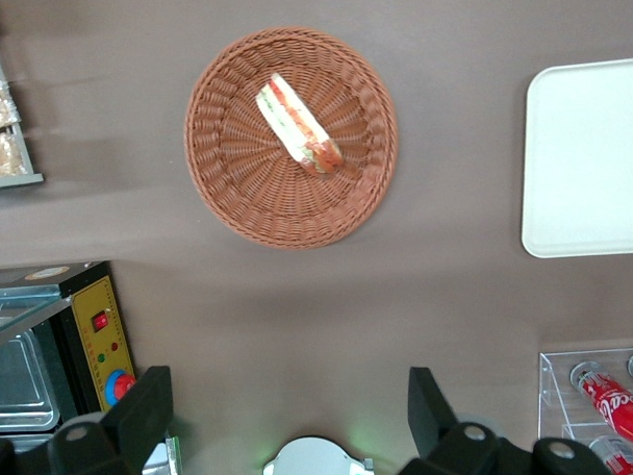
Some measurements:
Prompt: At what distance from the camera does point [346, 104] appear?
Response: 57.1 cm

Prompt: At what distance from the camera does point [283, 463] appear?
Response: 69.1 cm

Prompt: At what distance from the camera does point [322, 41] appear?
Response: 51.5 cm

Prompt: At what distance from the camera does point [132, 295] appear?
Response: 69.2 cm

